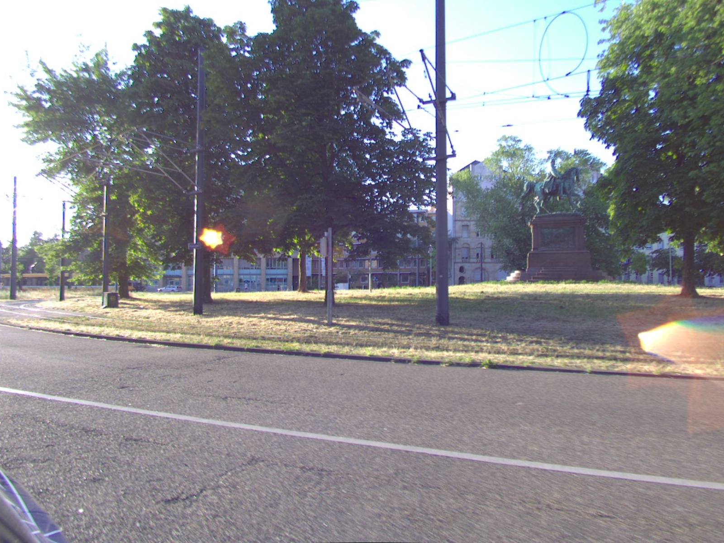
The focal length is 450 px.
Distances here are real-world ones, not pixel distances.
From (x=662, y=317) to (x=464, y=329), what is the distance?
6326mm

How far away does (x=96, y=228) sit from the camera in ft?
97.5

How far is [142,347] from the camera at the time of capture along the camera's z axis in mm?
11462

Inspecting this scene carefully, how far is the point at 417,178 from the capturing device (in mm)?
17691

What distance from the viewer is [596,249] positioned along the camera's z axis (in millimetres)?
57250

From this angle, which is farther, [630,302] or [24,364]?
[630,302]

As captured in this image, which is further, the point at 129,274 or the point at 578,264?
the point at 578,264

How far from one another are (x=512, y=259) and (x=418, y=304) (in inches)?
1711

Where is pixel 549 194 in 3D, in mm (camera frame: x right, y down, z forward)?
(16360, -6472, 38903)

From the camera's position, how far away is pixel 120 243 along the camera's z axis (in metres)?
30.9

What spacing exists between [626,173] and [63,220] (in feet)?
117

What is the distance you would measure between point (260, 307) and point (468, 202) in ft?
161

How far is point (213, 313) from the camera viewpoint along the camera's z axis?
2014 centimetres

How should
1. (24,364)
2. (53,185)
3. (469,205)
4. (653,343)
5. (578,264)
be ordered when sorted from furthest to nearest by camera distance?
(469,205) → (578,264) → (53,185) → (653,343) → (24,364)

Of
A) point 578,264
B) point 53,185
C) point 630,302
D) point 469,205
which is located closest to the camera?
point 630,302

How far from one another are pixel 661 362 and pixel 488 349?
11.1 feet

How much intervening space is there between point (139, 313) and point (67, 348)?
11376 millimetres

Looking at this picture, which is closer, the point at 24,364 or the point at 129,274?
the point at 24,364

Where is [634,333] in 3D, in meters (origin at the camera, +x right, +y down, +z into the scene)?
(7.12, 1.58, 11.60)

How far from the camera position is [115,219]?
92.2 feet

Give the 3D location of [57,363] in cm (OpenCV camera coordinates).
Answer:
(-589, 172, 890)

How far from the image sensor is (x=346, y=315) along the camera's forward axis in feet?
54.6

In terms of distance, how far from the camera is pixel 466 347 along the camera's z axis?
10538mm
